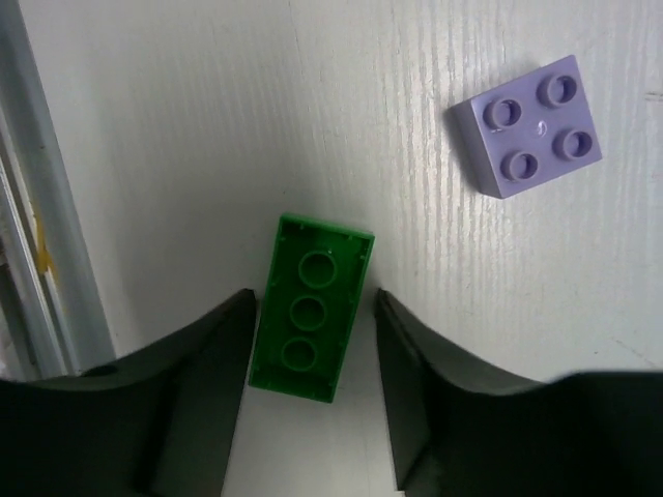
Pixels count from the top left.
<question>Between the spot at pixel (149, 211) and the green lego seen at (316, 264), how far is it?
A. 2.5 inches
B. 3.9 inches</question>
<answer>A. 2.5 inches</answer>
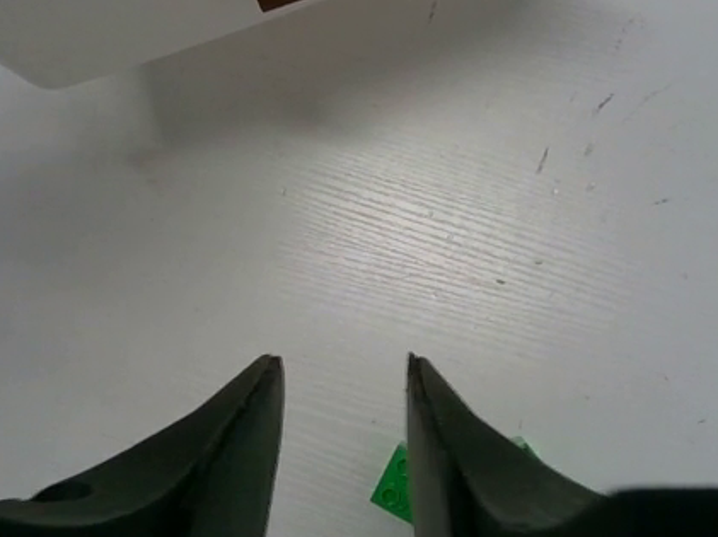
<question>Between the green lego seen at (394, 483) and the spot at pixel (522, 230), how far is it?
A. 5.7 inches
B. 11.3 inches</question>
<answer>A. 5.7 inches</answer>
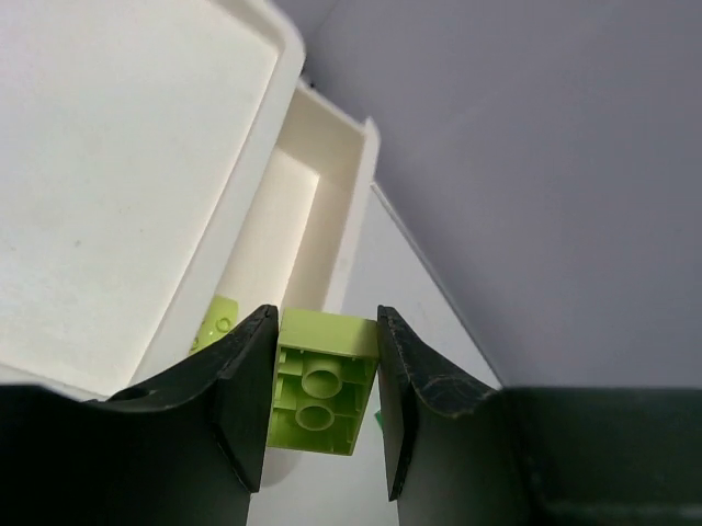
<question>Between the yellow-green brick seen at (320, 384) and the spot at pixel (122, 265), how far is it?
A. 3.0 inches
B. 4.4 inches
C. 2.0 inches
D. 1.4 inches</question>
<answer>B. 4.4 inches</answer>
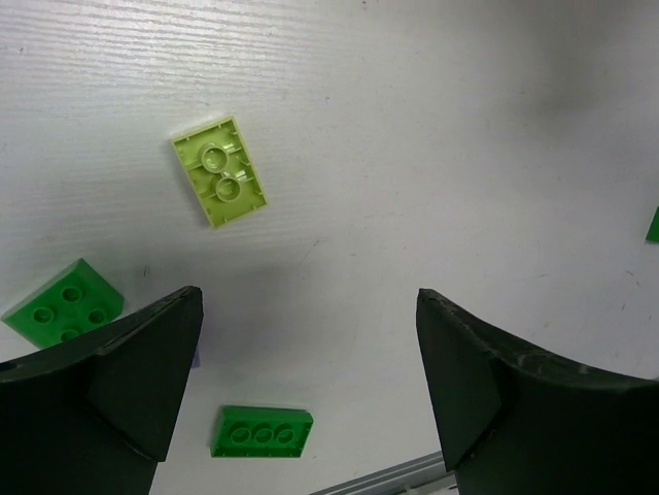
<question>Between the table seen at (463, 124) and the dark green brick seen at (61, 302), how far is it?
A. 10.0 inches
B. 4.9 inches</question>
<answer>A. 10.0 inches</answer>
